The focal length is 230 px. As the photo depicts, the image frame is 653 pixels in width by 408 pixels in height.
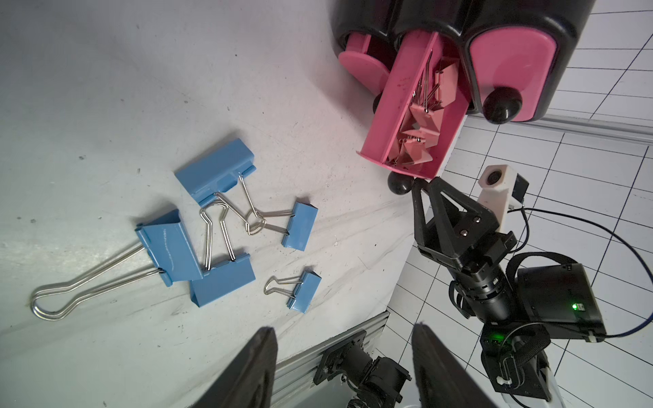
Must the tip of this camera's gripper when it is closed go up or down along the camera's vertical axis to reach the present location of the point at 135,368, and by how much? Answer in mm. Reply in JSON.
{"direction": "down", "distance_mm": 73}

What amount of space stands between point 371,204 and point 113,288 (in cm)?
35.3

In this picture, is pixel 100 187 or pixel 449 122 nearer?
pixel 100 187

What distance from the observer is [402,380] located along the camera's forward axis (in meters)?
0.477

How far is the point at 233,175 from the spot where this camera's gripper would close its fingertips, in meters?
0.138

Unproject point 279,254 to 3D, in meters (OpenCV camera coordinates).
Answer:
(-0.067, 0.056, 0.275)

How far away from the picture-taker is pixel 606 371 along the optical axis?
541 millimetres

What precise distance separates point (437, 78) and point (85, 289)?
1.011ft

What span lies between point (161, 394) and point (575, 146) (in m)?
1.008

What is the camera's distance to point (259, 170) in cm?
21.4

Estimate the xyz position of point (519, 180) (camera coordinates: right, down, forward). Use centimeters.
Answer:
(22.0, -2.8, 27.4)

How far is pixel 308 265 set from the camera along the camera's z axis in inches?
13.07

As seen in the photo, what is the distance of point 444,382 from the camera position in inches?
2.54

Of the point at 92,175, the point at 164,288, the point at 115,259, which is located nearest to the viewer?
the point at 92,175

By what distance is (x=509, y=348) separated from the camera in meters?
0.257

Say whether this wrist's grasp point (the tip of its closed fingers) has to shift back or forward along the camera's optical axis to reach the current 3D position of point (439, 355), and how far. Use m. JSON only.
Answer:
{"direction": "back", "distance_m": 0.021}

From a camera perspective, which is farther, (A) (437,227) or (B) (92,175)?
(A) (437,227)

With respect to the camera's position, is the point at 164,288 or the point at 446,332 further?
the point at 446,332

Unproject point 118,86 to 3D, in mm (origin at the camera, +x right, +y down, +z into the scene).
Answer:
(-119, -60, 125)

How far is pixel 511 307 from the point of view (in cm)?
25.6

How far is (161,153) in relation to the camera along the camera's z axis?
15.0 centimetres

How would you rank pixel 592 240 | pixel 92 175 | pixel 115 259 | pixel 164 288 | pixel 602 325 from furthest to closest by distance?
1. pixel 592 240
2. pixel 602 325
3. pixel 164 288
4. pixel 115 259
5. pixel 92 175

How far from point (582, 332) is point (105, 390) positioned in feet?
1.365

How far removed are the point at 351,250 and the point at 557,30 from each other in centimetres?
35.6

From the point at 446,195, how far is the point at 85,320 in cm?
31.8

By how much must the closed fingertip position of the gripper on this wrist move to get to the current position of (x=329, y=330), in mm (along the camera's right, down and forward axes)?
(-12, 194, 379)

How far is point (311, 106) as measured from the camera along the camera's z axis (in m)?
0.235
